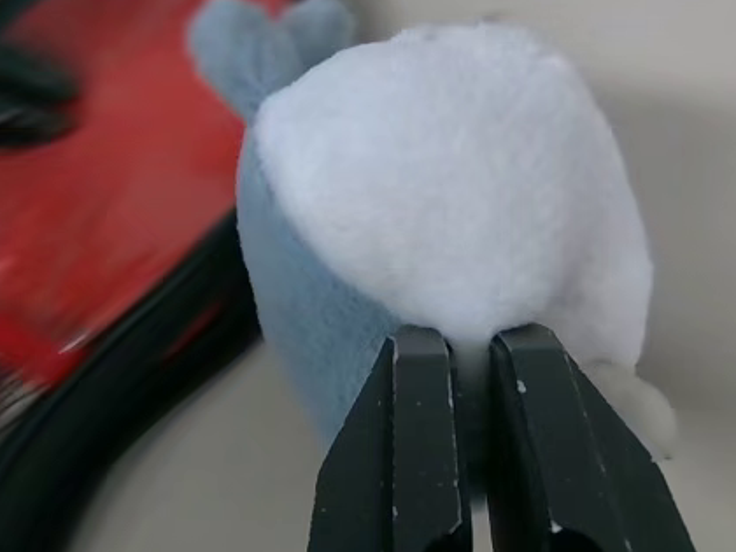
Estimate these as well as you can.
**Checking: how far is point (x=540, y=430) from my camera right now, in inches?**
2.7

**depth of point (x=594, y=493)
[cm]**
6.3

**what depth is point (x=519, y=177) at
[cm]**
9.5

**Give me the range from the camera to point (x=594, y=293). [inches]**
4.1

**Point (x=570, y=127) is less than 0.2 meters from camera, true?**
yep

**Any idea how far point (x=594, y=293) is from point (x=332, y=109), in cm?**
4.9

